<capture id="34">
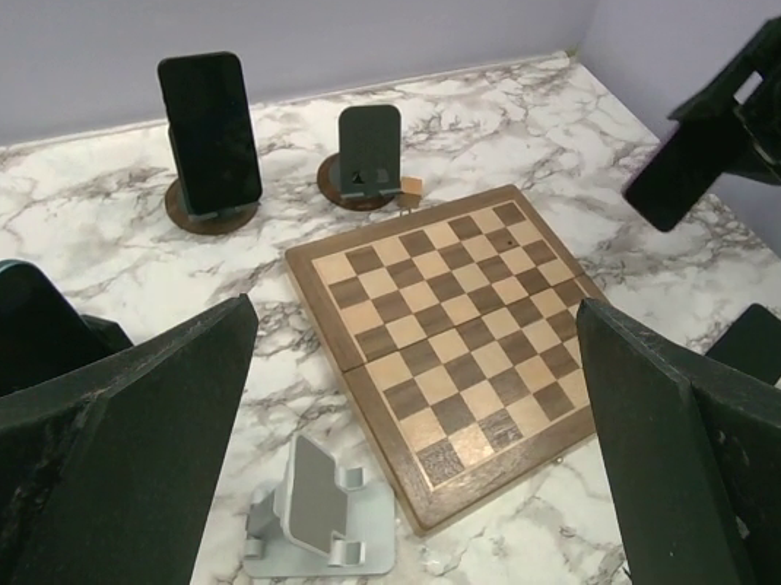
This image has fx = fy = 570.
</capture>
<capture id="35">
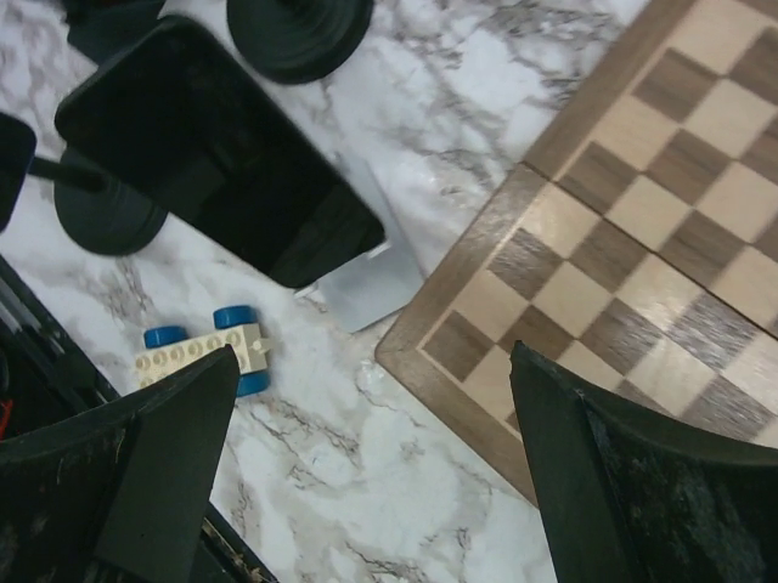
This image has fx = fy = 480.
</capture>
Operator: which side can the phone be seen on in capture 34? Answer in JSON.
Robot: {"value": "left"}
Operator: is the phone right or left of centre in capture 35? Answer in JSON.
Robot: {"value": "left"}
